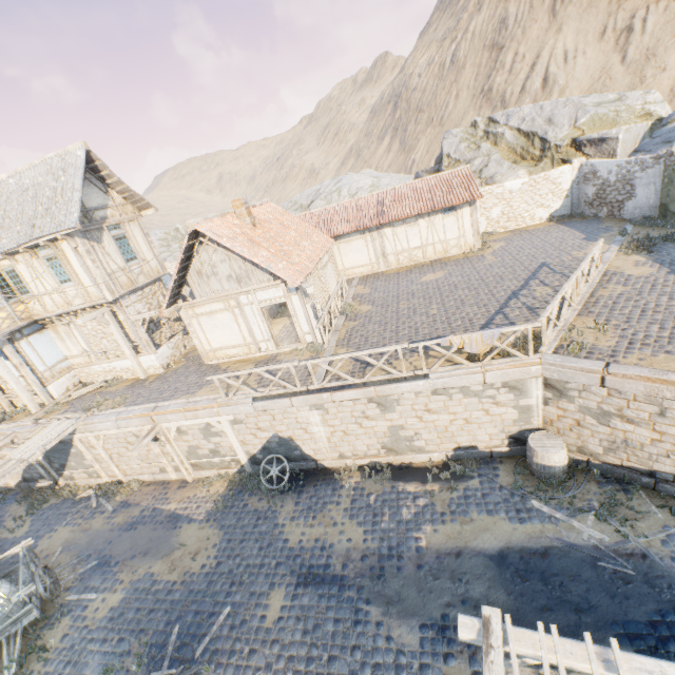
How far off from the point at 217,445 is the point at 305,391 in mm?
4566

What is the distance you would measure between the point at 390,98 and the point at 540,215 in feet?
213

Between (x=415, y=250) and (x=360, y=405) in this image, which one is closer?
(x=360, y=405)

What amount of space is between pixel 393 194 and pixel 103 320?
1750 centimetres

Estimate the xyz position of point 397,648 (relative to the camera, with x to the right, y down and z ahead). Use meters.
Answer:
(1.30, 6.75, 7.34)

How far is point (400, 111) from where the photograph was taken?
6272 centimetres

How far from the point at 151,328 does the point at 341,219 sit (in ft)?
41.7

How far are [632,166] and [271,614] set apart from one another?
79.2ft

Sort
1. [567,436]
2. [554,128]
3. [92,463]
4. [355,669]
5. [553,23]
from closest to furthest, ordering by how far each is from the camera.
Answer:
[355,669] < [567,436] < [92,463] < [554,128] < [553,23]

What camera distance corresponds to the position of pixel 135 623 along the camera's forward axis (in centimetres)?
934

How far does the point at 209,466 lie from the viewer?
13.7 m

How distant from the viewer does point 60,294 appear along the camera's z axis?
14.8m

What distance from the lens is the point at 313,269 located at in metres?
14.9

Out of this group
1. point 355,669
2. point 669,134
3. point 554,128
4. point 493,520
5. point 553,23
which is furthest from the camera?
point 553,23

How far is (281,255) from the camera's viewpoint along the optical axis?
13.5m

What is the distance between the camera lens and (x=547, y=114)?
23359 mm

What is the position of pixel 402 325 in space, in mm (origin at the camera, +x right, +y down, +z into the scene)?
(2670, -499, 13891)

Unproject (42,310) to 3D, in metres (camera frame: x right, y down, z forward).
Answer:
(-13.47, -1.23, 15.42)

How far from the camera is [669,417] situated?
780 centimetres

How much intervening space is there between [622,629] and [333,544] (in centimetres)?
655

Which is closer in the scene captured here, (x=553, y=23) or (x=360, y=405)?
(x=360, y=405)

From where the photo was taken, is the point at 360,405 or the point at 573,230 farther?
the point at 573,230

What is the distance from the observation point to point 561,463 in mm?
9344
